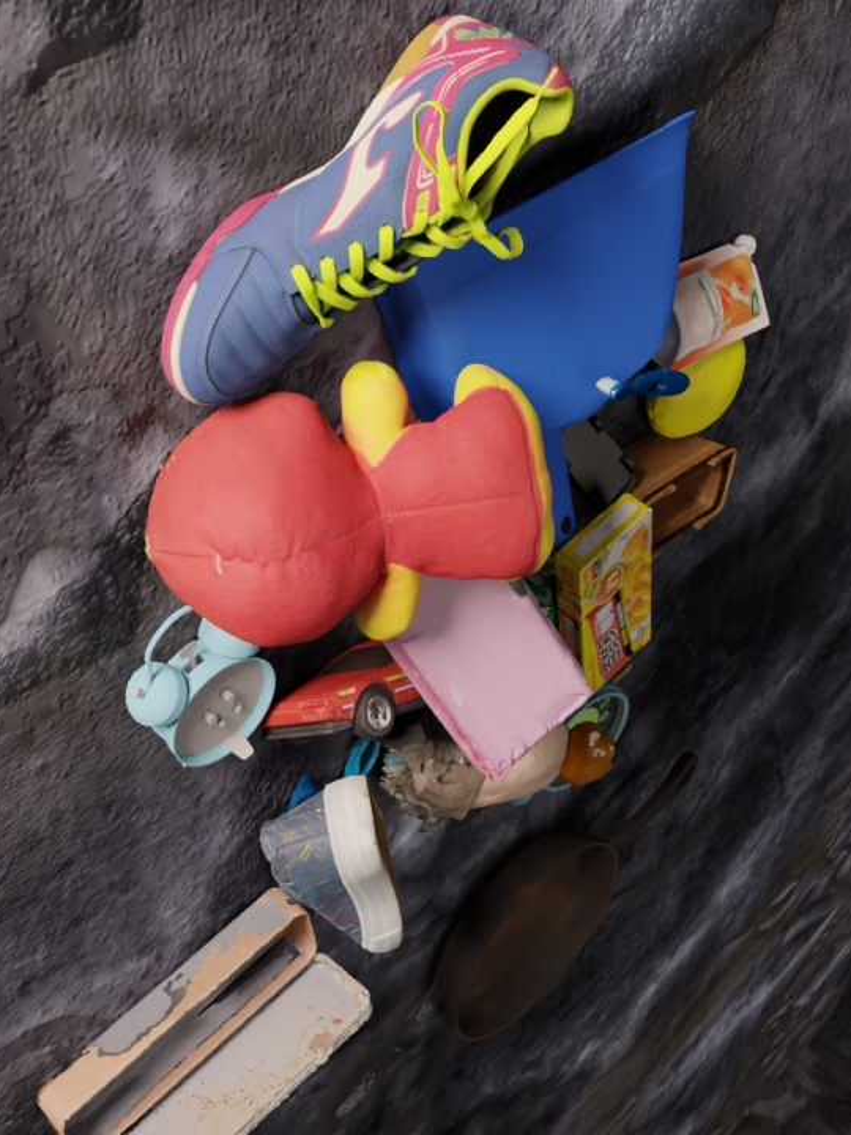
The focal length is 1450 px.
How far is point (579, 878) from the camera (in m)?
1.373
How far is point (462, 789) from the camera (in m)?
1.017
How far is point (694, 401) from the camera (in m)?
1.046
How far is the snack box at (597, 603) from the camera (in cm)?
102.8
